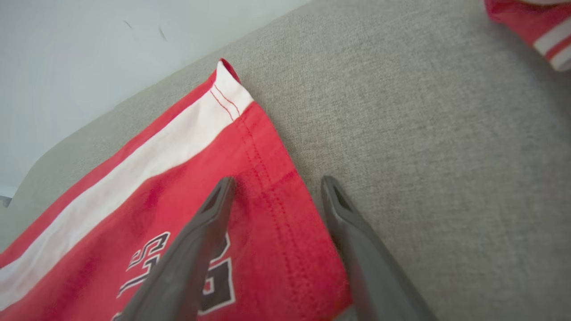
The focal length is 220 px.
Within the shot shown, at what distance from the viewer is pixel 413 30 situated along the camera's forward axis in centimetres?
11.5

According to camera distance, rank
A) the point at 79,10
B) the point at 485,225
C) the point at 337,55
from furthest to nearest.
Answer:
the point at 79,10 > the point at 337,55 > the point at 485,225

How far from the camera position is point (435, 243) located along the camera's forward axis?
2.91 inches

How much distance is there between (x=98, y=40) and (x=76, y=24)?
1.27 inches

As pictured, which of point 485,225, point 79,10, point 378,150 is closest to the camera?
point 485,225

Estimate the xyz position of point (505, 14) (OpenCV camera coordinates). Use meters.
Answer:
(0.094, -0.070, 0.087)

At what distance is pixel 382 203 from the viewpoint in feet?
0.288

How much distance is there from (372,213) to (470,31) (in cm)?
9.7

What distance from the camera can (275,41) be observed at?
0.185m

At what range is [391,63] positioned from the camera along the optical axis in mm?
114

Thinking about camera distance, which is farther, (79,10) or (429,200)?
(79,10)

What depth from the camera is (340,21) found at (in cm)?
15.4

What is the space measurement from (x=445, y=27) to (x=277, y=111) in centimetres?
9.8

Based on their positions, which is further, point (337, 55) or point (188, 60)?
point (188, 60)

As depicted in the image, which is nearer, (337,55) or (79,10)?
(337,55)

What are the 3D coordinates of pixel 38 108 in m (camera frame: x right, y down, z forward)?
(-0.536, -0.151, 0.450)

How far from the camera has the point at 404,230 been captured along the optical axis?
8.0cm

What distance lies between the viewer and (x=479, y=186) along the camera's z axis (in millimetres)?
73

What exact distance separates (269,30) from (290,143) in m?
0.135

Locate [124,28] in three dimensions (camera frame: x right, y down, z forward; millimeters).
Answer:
(-236, -219, 312)

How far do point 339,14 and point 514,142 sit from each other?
144 millimetres

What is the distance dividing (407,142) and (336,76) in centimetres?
6.5

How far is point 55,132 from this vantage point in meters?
0.517
